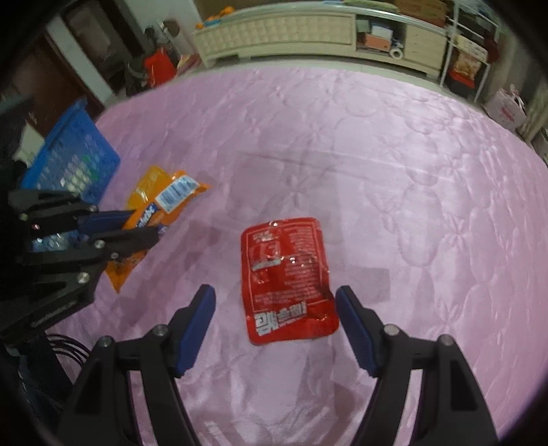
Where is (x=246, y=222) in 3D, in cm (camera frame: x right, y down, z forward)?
(-2.4, -0.8, 17.1)

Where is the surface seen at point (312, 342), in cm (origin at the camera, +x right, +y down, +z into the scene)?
(2.6, 7.5, 12.8)

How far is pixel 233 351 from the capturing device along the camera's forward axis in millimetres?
135

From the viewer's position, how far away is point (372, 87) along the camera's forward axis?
0.208m

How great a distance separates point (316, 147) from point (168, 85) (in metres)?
0.392

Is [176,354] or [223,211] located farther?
[223,211]

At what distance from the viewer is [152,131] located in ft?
0.868

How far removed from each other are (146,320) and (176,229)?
9.3 centimetres

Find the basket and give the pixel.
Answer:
(74,154)

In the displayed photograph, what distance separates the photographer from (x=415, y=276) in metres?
0.128

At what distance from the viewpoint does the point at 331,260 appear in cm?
14.6

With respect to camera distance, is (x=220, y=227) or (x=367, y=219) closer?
(x=367, y=219)

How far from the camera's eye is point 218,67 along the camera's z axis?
1206 mm

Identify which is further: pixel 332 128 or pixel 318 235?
pixel 332 128

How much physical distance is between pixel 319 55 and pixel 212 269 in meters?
1.537

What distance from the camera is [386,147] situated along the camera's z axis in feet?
0.562

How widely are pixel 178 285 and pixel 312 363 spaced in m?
0.124

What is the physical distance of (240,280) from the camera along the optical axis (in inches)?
6.07

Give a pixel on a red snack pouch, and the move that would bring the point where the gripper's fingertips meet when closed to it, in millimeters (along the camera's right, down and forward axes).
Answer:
[286, 278], offset (6, -7, 8)

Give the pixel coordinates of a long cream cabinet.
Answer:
[291,38]
